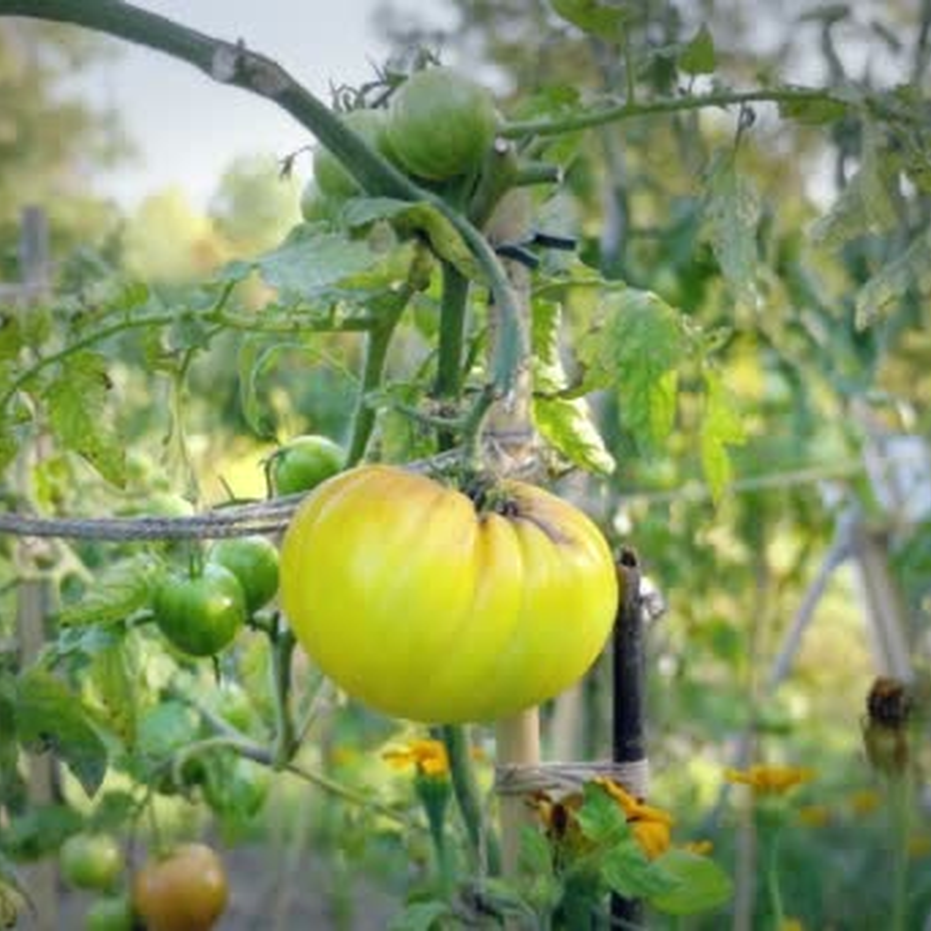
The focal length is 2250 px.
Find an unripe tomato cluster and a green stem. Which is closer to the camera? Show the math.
Unripe tomato cluster: at (238, 564), depth ≈ 86.8 cm
Green stem: at (660, 110), depth ≈ 74.0 cm
Comparison: 74.0 < 86.8
Answer: green stem
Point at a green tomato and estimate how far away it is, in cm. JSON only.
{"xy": [442, 123], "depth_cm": 71.0}
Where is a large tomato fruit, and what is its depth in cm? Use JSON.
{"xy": [445, 594], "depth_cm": 67.0}
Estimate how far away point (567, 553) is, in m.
0.696
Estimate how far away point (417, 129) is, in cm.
71.3
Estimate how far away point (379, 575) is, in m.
0.668
